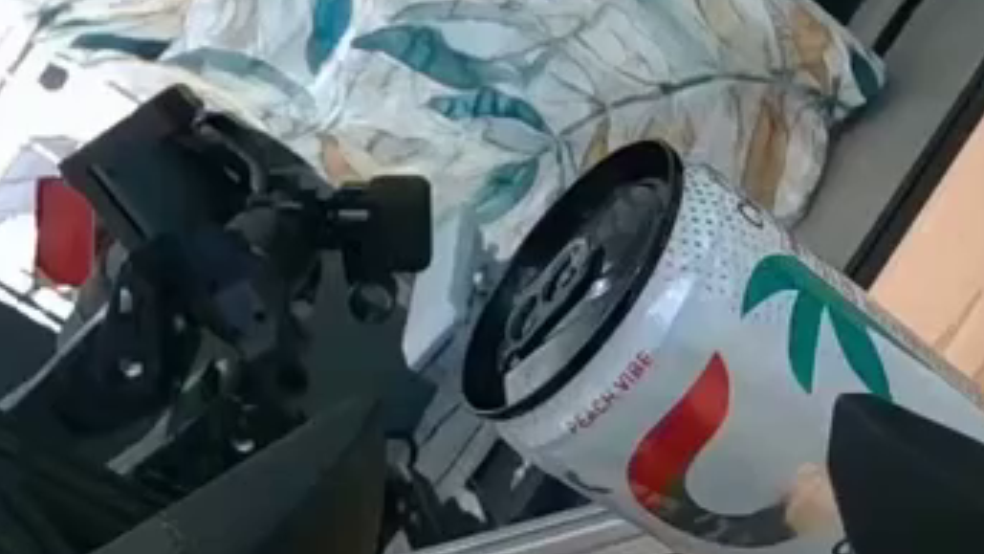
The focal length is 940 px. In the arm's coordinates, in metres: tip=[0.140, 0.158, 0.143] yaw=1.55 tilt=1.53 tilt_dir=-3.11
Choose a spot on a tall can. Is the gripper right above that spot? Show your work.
Tall can: pixel (675, 343)
Going straight down, the gripper lands: below the picture
Offset right in the picture ≈ 0.005 m
Offset up in the picture ≈ 0.025 m
Picture right, in the arm's axes = (cos(yaw), sin(yaw)) = (cos(1.55), sin(1.55)) = (0.021, 1.000)
Picture up, in the arm's axes = (-sin(yaw), cos(yaw)) = (-1.000, 0.021)
Move = offset right × picture right + offset up × picture up = 0.005 × (0.021, 1.000) + 0.025 × (-1.000, 0.021) = (-0.025, 0.006) m
New position = tip + move = (0.140, 0.158) + (-0.025, 0.006) = (0.115, 0.164) m
Distance to move = √((-0.025)² + 0.006²) = 0.026 m
Lined up (within 0.02 m)? 0.026 ≥ 0.02, so no
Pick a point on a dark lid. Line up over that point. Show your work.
Dark lid: pixel (586, 256)
Going straight down, the gripper lands: below the picture
Offset right in the picture ≈ 0.001 m
Offset up in the picture ≈ 0.047 m
Picture right, in the arm's axes = (cos(yaw), sin(yaw)) = (cos(1.55), sin(1.55)) = (0.021, 1.000)
Picture up, in the arm's axes = (-sin(yaw), cos(yaw)) = (-1.000, 0.021)
Move = offset right × picture right + offset up × picture up = 0.001 × (0.021, 1.000) + 0.047 × (-1.000, 0.021) = (-0.047, 0.002) m
New position = tip + move = (0.140, 0.158) + (-0.047, 0.002) = (0.093, 0.160) m
Distance to move = √((-0.047)² + 0.002²) = 0.047 m
Lined up before moving (within 0.02 m)? 0.047 ≥ 0.02, so no
